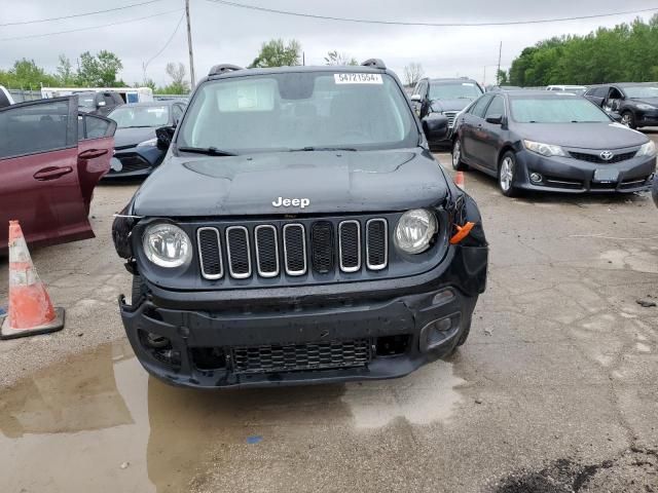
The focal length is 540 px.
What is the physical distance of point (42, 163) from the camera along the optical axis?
4.94 meters

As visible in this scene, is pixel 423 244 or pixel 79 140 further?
pixel 79 140

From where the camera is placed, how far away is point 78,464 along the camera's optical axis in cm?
262

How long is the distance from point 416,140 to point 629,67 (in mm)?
60403

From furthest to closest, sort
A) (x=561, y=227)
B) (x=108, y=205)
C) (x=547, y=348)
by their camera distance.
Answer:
(x=108, y=205), (x=561, y=227), (x=547, y=348)

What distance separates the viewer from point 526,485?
239cm

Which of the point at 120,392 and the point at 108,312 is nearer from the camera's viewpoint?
the point at 120,392

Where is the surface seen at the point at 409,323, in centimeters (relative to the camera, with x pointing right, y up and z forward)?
(38, -36, 256)

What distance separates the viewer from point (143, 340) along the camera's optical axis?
2709mm

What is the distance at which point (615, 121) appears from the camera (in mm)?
8617

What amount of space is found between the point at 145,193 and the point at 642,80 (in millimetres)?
59529

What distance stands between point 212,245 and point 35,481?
137 cm

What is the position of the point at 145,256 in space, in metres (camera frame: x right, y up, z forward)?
(-0.88, -0.05, 2.61)

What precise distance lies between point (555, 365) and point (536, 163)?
4.87 m

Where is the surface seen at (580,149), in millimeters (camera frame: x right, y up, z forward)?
(3453, 1335, 7461)

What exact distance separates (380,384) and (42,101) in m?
4.36

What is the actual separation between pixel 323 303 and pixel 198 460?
39.2 inches

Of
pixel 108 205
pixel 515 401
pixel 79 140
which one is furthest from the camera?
pixel 108 205

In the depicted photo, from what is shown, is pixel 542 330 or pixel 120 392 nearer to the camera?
pixel 120 392

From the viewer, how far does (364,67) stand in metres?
4.32

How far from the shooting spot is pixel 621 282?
15.7 ft

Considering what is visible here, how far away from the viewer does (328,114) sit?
3736 millimetres

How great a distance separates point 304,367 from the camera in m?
2.67
